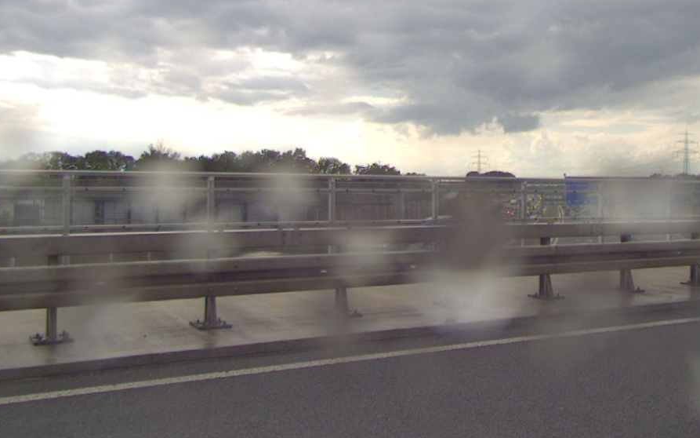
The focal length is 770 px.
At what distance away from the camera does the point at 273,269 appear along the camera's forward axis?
22.9 ft

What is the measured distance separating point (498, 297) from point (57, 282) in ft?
14.7

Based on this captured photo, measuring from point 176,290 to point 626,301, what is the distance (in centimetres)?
488

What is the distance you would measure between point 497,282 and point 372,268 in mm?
2582

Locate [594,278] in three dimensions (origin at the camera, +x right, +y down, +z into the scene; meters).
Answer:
(3.16, 0.73, 9.96)

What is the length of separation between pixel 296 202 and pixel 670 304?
104 feet

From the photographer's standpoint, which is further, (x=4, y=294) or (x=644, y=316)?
(x=644, y=316)

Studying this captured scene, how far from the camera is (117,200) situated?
42.8 m

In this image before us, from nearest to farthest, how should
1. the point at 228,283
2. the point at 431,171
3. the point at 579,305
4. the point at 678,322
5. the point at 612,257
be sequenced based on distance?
the point at 228,283 → the point at 678,322 → the point at 579,305 → the point at 612,257 → the point at 431,171

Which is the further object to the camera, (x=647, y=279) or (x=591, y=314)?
(x=647, y=279)

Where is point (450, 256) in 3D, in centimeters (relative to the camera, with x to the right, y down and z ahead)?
(104, 37, 801)

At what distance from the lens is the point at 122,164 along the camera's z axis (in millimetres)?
9620

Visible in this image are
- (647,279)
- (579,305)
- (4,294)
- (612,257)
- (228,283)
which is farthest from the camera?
(647,279)

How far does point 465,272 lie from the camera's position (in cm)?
798

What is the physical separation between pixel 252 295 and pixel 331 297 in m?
0.93

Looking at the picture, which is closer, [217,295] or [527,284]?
[217,295]

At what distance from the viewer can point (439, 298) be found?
8068mm

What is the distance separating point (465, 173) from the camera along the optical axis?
1222 cm

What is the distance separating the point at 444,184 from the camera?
1210 cm

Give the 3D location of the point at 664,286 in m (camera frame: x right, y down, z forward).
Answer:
(3.86, 0.78, 9.48)

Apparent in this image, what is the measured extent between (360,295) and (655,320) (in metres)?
3.01

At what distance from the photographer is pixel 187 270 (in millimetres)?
6608

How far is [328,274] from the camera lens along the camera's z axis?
23.6 ft
